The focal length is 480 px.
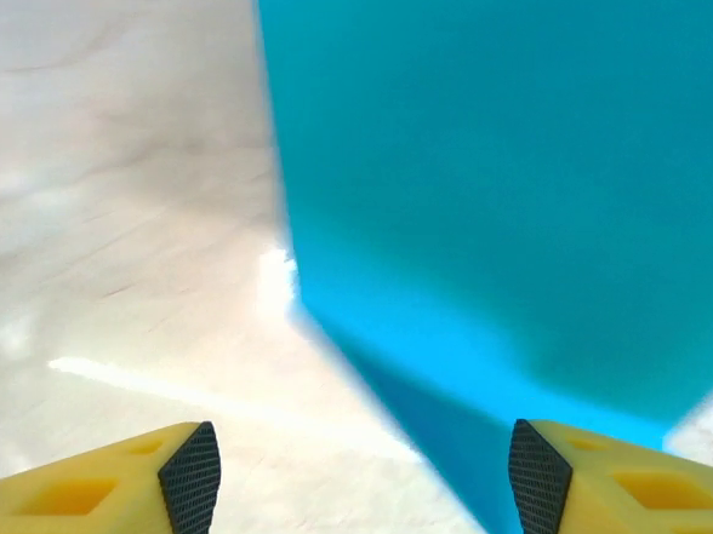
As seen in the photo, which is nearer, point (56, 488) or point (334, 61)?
point (56, 488)

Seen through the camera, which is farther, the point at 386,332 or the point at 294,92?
the point at 386,332

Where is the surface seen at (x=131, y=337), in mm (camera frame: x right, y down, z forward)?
(-74, 23, 156)

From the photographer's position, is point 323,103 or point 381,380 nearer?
point 323,103

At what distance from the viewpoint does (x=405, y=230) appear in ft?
0.421

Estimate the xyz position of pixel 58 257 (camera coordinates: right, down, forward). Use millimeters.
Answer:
(-92, -3, 145)

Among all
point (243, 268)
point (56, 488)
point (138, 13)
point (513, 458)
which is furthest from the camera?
point (243, 268)

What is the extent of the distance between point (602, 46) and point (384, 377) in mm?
106

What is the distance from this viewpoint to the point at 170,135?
12.5 centimetres

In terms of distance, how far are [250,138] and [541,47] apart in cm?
7.2

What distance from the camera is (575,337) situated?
136 millimetres

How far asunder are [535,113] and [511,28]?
0.020m

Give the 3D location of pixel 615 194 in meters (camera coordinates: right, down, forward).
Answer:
(0.064, -0.018, 0.117)

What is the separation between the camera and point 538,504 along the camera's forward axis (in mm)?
80

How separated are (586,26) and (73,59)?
12.3 centimetres

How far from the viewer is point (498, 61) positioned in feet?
0.354

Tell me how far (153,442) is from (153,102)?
8.5 cm

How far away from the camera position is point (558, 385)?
0.144m

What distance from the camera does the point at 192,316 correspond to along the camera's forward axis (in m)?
0.149

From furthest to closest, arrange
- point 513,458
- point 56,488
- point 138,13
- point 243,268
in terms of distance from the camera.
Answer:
point 243,268 → point 138,13 → point 513,458 → point 56,488

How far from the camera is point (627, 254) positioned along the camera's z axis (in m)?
0.124

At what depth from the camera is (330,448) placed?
167 mm

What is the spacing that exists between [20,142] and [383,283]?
0.108 m
